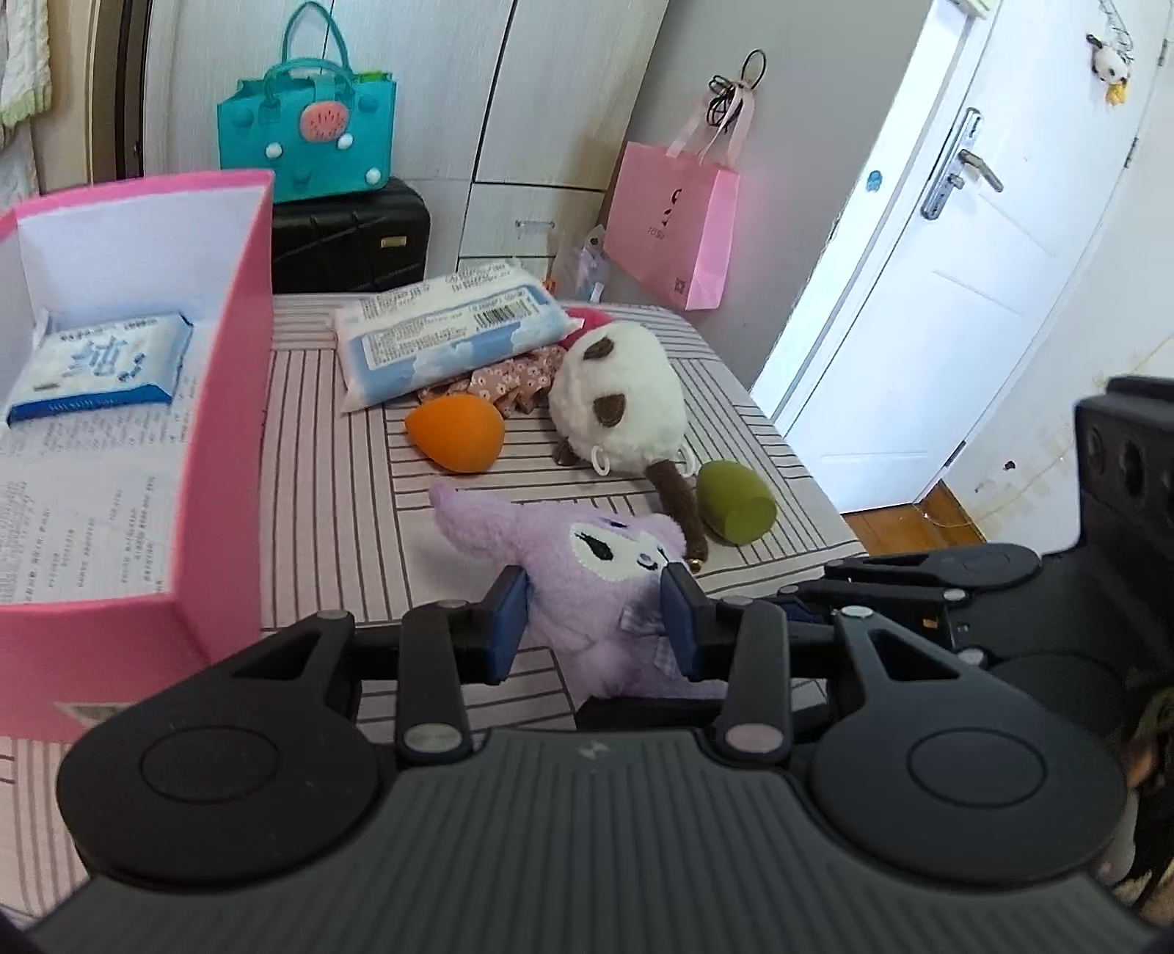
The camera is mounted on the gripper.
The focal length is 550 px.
Q: Measured from the camera, what are the coordinates of the green ball along x right, y down, z forward? Please use centimetres.
A: (7.7, 2.6, 28.6)
Q: The camera defines the axes x right, y down, z forward. What's the position of the wipes pack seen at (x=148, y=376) relative to it in centimetres?
A: (-25.3, -4.4, 23.5)
Q: Where would the purple plush be in the camera's coordinate system (x right, y down, z forward)? Give x, y, z in centimetres.
A: (0.0, 3.3, 16.2)
